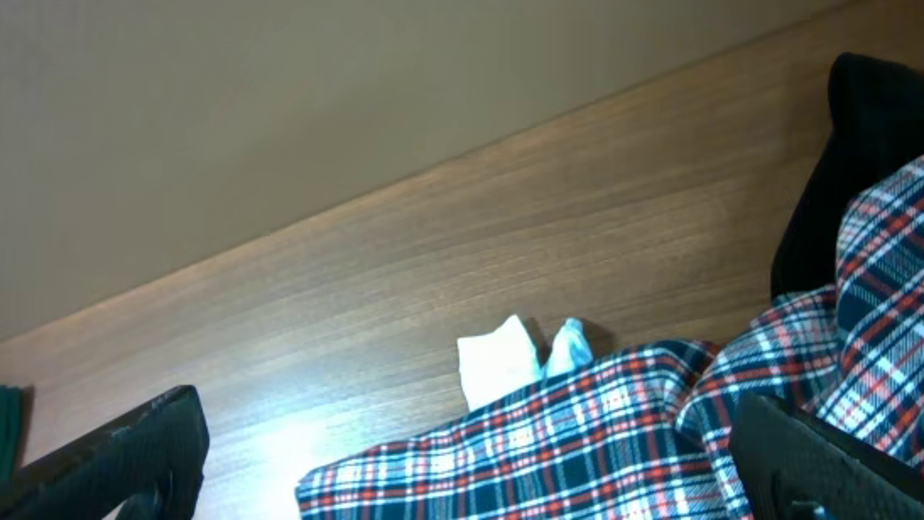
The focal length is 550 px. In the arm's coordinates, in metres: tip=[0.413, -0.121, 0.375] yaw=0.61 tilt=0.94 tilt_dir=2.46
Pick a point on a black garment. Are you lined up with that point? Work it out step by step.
Black garment: pixel (901, 115)
Going straight down, the gripper lands at: (647, 469)
Offset right in the picture ≈ 0.207 m
Offset up in the picture ≈ 0.235 m
Picture right, in the arm's axes = (cos(yaw), sin(yaw)) = (cos(0.61), sin(0.61)) = (0.820, 0.573)
Picture up, in the arm's axes = (-sin(yaw), cos(yaw)) = (-0.573, 0.820)
Move = offset right × picture right + offset up × picture up = 0.207 × (0.820, 0.573) + 0.235 × (-0.573, 0.820) = (0.035, 0.311) m
Goal = tip + move = (0.413, -0.121) + (0.035, 0.311) = (0.448, 0.190) m
Length of the move = √(0.035² + 0.311²) = 0.313 m
Lined up (within 0.02 m)? 0.313 ≥ 0.02, so no
